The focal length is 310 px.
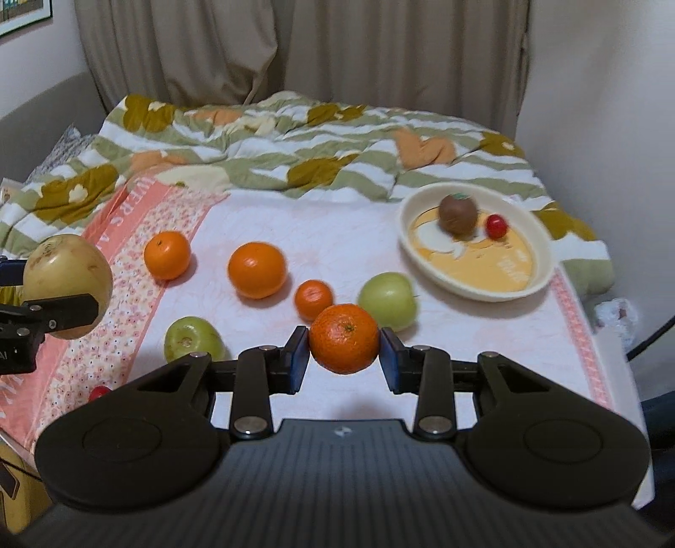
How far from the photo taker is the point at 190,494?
35mm

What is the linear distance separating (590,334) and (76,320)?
0.443 m

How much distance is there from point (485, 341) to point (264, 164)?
2.481 feet

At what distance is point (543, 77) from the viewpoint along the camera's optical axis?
2.945 feet

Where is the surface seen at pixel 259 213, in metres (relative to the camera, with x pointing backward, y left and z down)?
(-0.410, 0.109, -0.062)

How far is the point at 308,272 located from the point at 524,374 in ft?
0.902

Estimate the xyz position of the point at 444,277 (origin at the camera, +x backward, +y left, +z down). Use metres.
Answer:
(-0.286, -0.097, 0.016)

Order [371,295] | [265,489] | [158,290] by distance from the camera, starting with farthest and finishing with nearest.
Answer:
1. [158,290]
2. [371,295]
3. [265,489]

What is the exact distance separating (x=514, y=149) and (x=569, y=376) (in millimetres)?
1023

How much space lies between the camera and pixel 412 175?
85.3 centimetres

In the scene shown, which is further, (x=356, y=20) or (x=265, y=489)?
(x=356, y=20)

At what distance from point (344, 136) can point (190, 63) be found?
845 millimetres

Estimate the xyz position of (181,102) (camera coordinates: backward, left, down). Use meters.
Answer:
(-1.232, 0.764, -0.756)

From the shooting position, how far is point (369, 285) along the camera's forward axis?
0.895 ft

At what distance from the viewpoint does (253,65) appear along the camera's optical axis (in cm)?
110.0

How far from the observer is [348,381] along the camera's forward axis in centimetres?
24.9

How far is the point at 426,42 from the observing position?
43.33 inches

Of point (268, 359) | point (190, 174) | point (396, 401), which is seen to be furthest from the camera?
point (190, 174)

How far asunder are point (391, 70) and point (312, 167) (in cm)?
79.1

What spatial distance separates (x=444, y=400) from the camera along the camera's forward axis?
0.219 feet

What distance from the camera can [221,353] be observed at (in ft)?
0.783

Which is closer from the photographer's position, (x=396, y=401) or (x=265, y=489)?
(x=265, y=489)

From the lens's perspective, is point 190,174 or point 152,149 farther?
point 152,149
